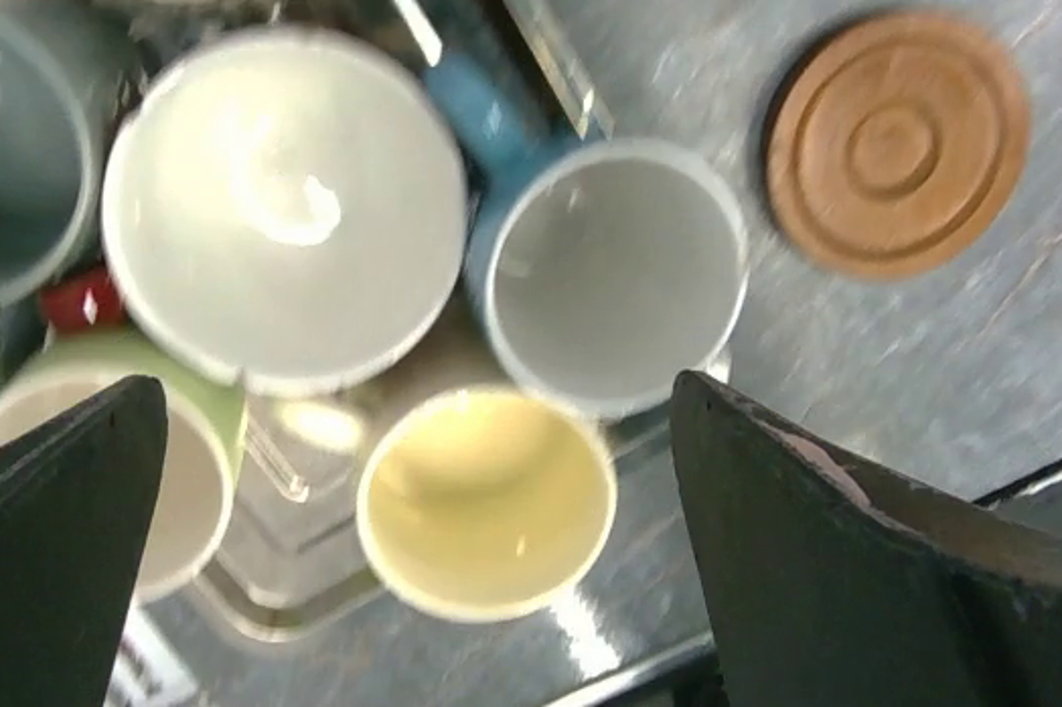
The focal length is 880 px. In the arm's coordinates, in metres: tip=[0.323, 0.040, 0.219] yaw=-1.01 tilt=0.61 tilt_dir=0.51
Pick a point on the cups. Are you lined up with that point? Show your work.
Cups: at (284, 207)
Spot straight below the gripper: (400, 220)
Error right in the picture ≈ -0.042 m
Error up in the picture ≈ -0.002 m
Picture right, in the arm's axes = (cos(yaw), sin(yaw)) = (cos(-1.01), sin(-1.01)) = (0.532, -0.847)
Picture up, in the arm's axes = (-sin(yaw), cos(yaw)) = (0.847, 0.532)
Move = error right · picture right + error up · picture up = -0.042 · (0.532, -0.847) + (-0.002) · (0.847, 0.532) = (-0.024, 0.035) m
Goal = tip + move = (0.323, 0.040) + (-0.024, 0.035) = (0.299, 0.075) m
Length of the move = √((-0.024)² + 0.035²) = 0.042 m
Lined up (within 0.02 m)? 0.042 ≥ 0.02, so no
